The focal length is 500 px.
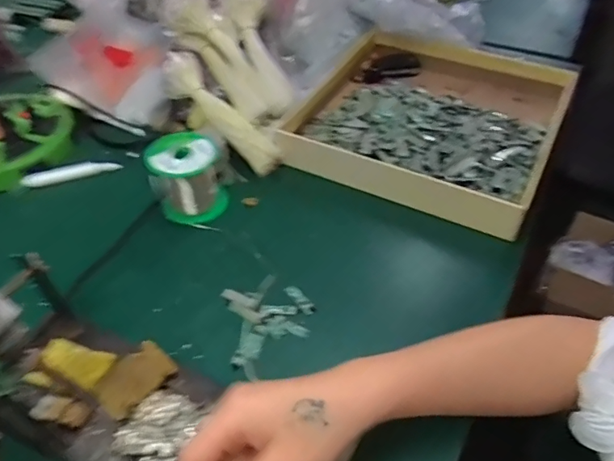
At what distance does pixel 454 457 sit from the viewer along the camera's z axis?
0.365 m

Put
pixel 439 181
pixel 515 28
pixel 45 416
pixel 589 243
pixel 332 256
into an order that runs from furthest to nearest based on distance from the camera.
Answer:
pixel 589 243, pixel 515 28, pixel 332 256, pixel 439 181, pixel 45 416

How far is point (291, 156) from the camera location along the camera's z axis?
0.579 metres

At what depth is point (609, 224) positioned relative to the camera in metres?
0.857

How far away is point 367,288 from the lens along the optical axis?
0.620 meters

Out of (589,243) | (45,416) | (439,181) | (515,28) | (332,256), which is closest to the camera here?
(45,416)

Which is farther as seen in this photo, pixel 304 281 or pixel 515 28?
pixel 515 28

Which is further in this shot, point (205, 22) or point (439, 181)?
point (205, 22)

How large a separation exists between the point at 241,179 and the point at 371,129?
0.159 metres

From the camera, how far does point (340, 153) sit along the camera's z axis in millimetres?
534

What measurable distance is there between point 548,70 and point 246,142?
1.159 ft

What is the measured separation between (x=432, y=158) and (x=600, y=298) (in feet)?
1.532

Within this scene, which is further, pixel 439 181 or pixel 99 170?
pixel 99 170

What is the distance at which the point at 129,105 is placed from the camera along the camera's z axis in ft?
2.118

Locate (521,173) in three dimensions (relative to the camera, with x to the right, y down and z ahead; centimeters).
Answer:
(21.4, -5.7, 49.8)

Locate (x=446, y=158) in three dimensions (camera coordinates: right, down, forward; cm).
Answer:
(14.3, -7.3, 51.2)

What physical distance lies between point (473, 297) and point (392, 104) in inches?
9.29

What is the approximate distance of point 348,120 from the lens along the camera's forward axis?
0.591 meters

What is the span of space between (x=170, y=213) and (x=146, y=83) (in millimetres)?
194

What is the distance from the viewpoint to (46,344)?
418 mm

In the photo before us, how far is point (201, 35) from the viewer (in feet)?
2.031

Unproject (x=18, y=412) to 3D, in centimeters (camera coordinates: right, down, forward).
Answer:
(-22.2, 14.1, 38.5)
